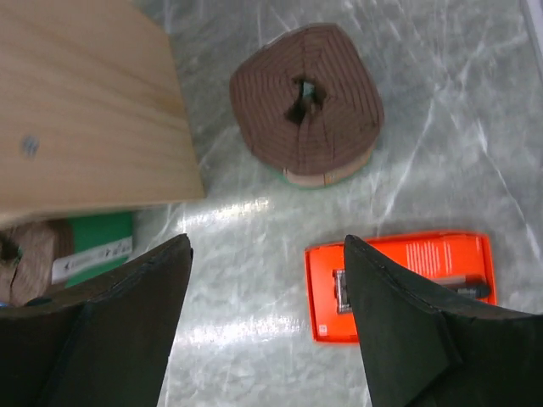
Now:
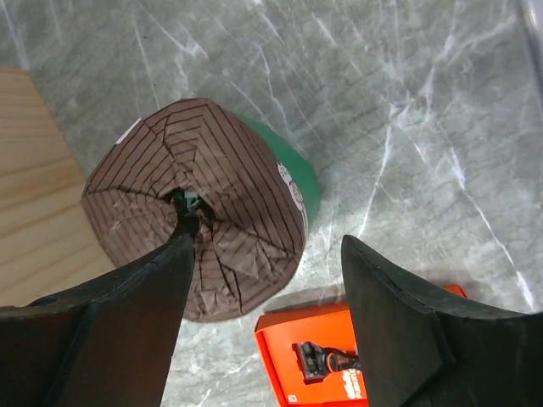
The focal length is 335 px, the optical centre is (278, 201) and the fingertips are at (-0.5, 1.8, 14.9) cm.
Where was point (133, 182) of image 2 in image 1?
[273, 68]
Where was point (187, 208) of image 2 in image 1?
[302, 94]
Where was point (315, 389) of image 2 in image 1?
[345, 320]
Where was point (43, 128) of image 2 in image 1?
[170, 72]
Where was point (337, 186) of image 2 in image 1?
[388, 141]
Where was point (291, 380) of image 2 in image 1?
[325, 308]
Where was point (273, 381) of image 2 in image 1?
[310, 304]
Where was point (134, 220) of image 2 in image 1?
[268, 93]
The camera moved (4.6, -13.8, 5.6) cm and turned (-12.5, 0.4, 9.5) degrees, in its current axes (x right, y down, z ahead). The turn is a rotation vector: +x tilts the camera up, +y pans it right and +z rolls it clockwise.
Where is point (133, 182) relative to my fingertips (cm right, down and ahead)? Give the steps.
Same point in image 1: (273, 68)
Lens distortion: small
With the camera's turn undone = (273, 68) rotated by (12.5, -0.4, -9.5) degrees = (239, -23)
Parallax in y = -23 - 182 = -205 px
Pixels from centre = -23 - 201 = -224 px
Depth = (focal length * move down - pixels from centre * move ahead) / parallax = (335 * (-13.8) - (-224) * 5.6) / (-205) = (-4623 - (-1254.4)) / (-205) = -3368.6 / (-205) = 16.4 cm
Right of the camera = (x - centre x) * depth / focal length = (133 - 278) * 16.4 / 335 = -7.1 cm
Down from the camera = (y - centre y) * depth / focal length = (182 - 201) * 16.4 / 335 = -0.9 cm
Offset = (right, down, depth) - fingertips = (-7.1, -0.9, 16.4) - (-0.5, 1.8, 14.9) = (-6.6, -2.7, 1.5) cm
Would closing now pinch that exact spot? no
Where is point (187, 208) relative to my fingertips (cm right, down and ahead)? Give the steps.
Same point in image 1: (302, 94)
Lens distortion: small
With the camera's turn undone = (302, 94) rotated by (12.5, -0.4, -9.5) degrees = (276, 4)
Parallax in y = 4 - 208 = -204 px
Pixels from centre = 4 - 201 = -197 px
Depth = (focal length * move down - pixels from centre * move ahead) / parallax = (335 * (-13.8) - (-197) * 5.6) / (-204) = (-4623 - (-1103.2)) / (-204) = -3519.8 / (-204) = 17.3 cm
Right of the camera = (x - centre x) * depth / focal length = (187 - 278) * 17.3 / 335 = -4.7 cm
Down from the camera = (y - centre y) * depth / focal length = (208 - 201) * 17.3 / 335 = 0.4 cm
Offset = (right, down, depth) - fingertips = (-4.7, 0.4, 17.3) - (-0.5, 1.8, 14.9) = (-4.2, -1.4, 2.4) cm
Would closing now pinch that exact spot? no
